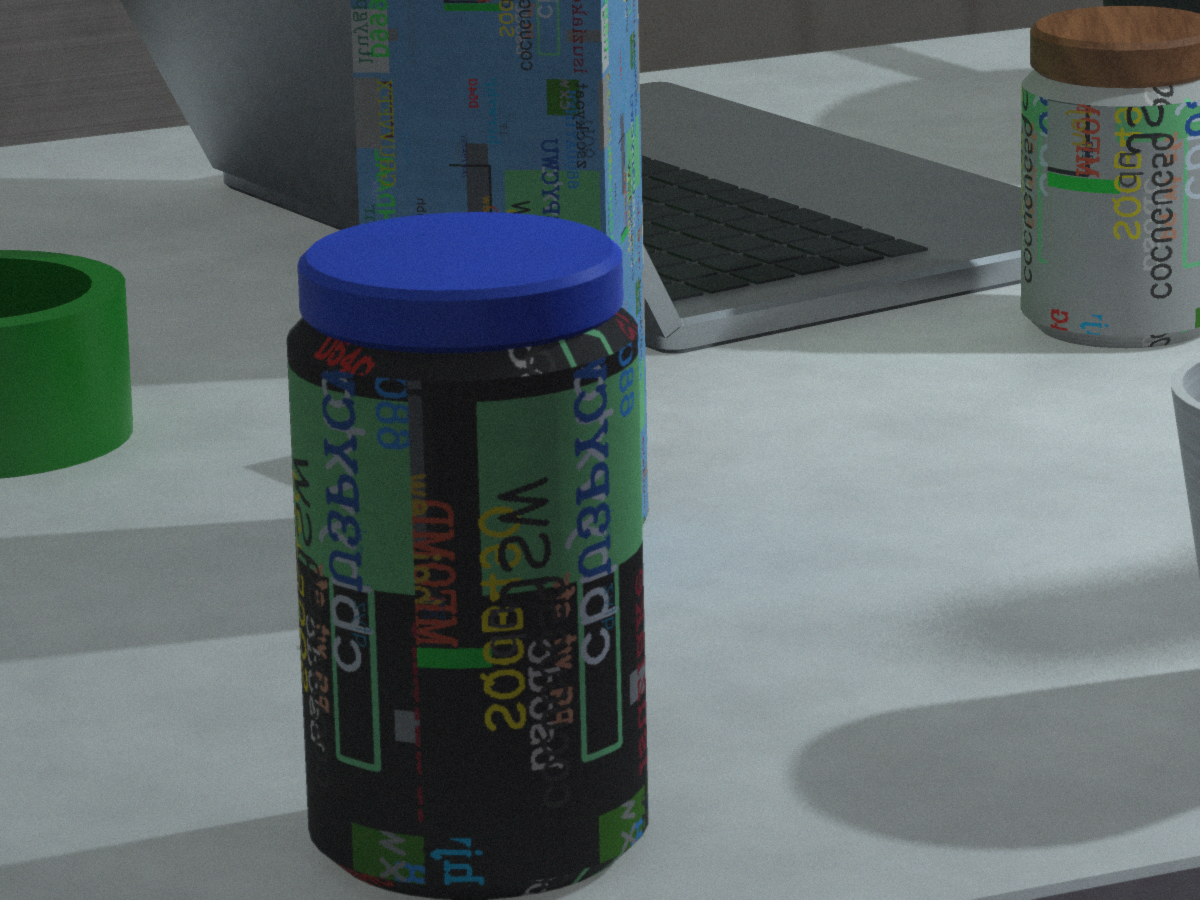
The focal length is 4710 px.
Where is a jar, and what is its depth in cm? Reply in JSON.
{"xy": [469, 553], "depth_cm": 108.5}
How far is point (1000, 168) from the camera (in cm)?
180.1
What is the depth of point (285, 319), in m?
1.62
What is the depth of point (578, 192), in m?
1.30
